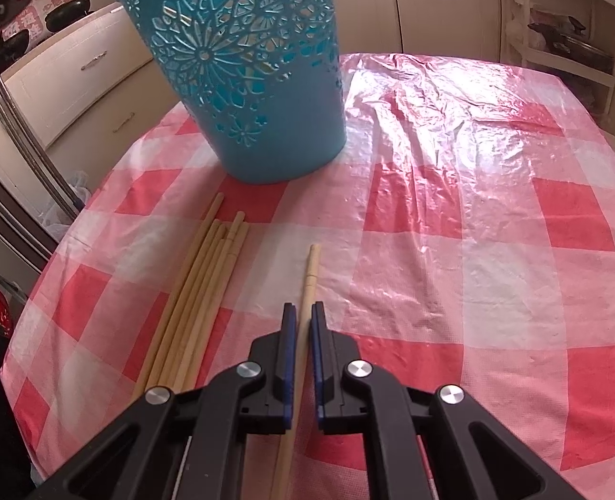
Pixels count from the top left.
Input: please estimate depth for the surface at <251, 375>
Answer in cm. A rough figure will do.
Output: 8 centimetres
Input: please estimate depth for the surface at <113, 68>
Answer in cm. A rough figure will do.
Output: 85 centimetres
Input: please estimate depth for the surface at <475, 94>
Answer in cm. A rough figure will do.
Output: 21 centimetres
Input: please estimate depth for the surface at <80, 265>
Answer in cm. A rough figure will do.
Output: 19 centimetres
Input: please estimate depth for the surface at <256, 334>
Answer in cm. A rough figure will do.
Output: 13 centimetres
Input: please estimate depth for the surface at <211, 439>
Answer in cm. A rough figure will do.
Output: 5 centimetres
